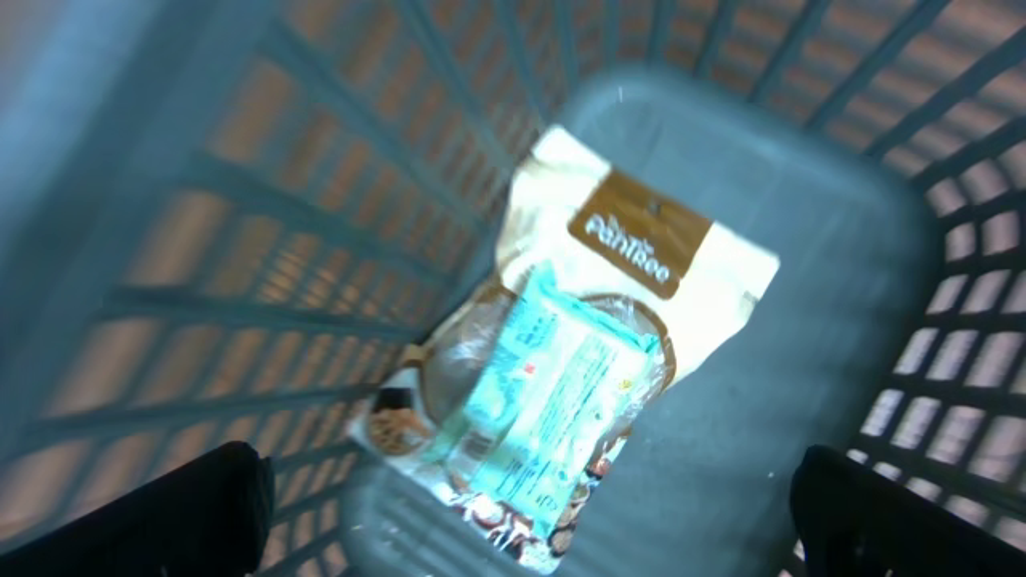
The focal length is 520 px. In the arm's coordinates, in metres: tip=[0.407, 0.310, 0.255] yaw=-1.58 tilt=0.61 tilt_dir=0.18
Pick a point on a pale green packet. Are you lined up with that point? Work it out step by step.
Pale green packet: pixel (542, 406)
Spot straight below the gripper: (555, 404)
Error right in the image ≈ -0.006 m
Error up in the image ≈ -0.001 m
Image right, in the arm's axes = (cos(yaw), sin(yaw)) = (cos(-1.58), sin(-1.58)) = (-0.009, -1.000)
Image up, in the arm's axes = (-sin(yaw), cos(yaw)) = (1.000, -0.009)
Move = error right * image right + error up * image up = -0.006 * (-0.009, -1.000) + (-0.001) * (1.000, -0.009) = (-0.001, 0.006) m
Goal = tip + move = (0.407, 0.310) + (-0.001, 0.006) = (0.406, 0.316) m
Length of the move = sqrt((-0.001)^2 + 0.006^2) = 0.006 m
Lined up (within 0.02 m)? 0.006 < 0.02, so yes
